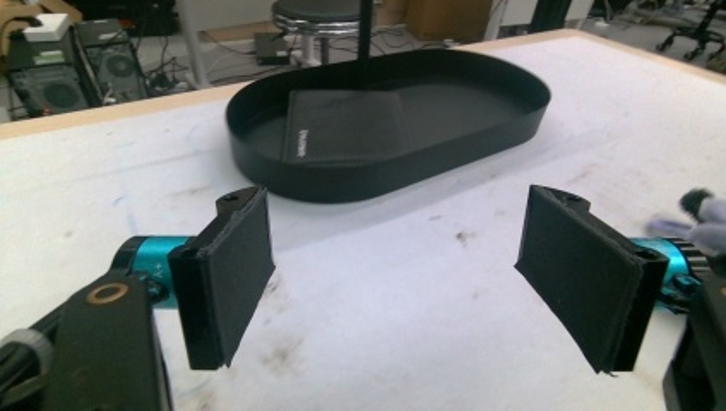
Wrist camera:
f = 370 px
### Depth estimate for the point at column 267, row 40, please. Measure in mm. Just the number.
2164

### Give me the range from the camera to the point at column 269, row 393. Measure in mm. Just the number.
156

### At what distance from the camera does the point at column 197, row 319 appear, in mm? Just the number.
71

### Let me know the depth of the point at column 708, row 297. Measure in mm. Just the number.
63

